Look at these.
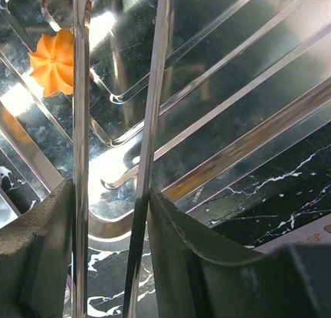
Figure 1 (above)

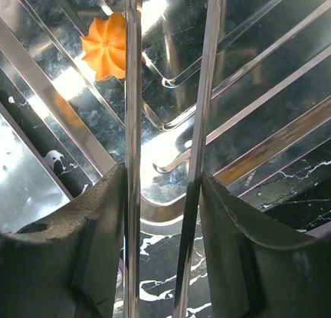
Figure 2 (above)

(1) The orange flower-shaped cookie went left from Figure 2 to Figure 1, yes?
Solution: Yes
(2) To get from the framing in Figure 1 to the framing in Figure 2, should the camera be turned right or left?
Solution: Left
